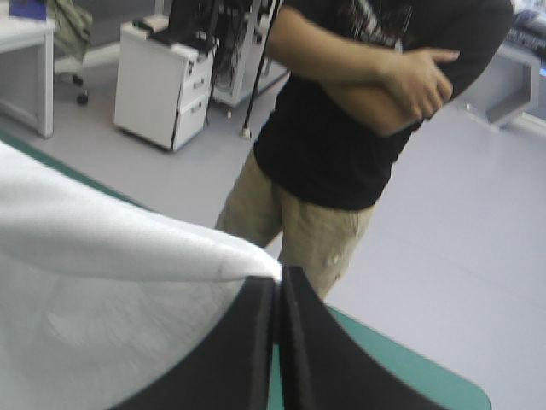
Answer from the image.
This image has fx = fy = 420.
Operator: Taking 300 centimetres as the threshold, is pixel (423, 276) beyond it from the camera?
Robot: No.
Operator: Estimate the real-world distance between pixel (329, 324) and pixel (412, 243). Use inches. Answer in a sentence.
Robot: A string stretched from pixel (329, 324) to pixel (412, 243) would measure 95.0 inches.
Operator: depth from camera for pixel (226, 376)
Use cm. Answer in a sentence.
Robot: The camera sees pixel (226, 376) at a depth of 6.8 centimetres.
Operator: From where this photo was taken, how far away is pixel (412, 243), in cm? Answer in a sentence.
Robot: In camera coordinates, pixel (412, 243) has a depth of 235.5 centimetres.
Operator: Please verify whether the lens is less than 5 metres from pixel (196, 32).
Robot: Yes.
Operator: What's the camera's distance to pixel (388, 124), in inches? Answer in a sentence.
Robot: From the lens, pixel (388, 124) is about 29.5 inches away.
